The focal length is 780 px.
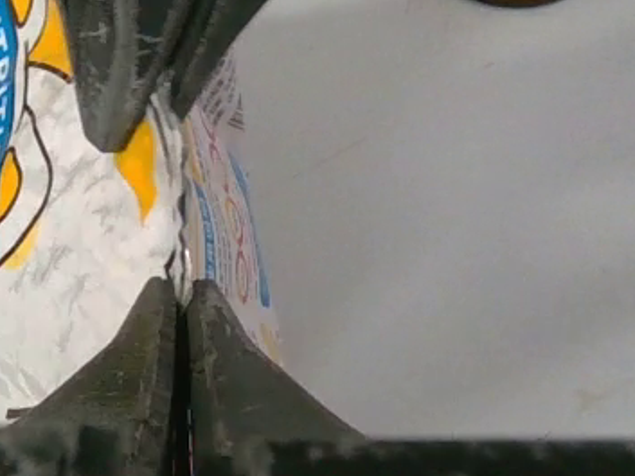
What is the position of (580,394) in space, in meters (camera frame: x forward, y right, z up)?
(0.511, 0.157, -0.095)

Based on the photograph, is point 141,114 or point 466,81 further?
point 466,81

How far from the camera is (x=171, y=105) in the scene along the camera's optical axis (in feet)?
0.471

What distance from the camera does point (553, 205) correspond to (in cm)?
53.4

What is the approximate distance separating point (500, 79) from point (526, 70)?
22mm

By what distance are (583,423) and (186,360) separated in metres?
0.448

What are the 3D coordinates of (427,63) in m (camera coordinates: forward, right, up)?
(0.519, 0.069, 0.114)

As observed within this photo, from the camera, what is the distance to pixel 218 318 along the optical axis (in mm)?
118

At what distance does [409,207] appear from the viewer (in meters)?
0.490

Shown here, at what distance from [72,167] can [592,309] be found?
425 millimetres

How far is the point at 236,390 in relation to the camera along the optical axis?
0.298 ft

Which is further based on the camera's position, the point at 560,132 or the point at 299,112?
the point at 560,132

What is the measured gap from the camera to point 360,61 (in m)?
0.499

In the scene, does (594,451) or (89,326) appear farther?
(89,326)

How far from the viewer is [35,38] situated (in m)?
0.186

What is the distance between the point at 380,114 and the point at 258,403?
421 millimetres

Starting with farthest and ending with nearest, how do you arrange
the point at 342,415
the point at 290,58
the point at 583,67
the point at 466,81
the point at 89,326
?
1. the point at 583,67
2. the point at 466,81
3. the point at 290,58
4. the point at 342,415
5. the point at 89,326

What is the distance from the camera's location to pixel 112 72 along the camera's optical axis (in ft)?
0.425

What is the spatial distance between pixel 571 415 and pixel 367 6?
28.4 cm

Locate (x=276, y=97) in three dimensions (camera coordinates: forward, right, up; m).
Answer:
(0.468, -0.026, 0.085)

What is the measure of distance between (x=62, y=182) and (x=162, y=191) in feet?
0.113

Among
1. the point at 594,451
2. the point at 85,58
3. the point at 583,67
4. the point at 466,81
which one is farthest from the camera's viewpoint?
the point at 583,67

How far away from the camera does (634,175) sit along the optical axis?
568 millimetres
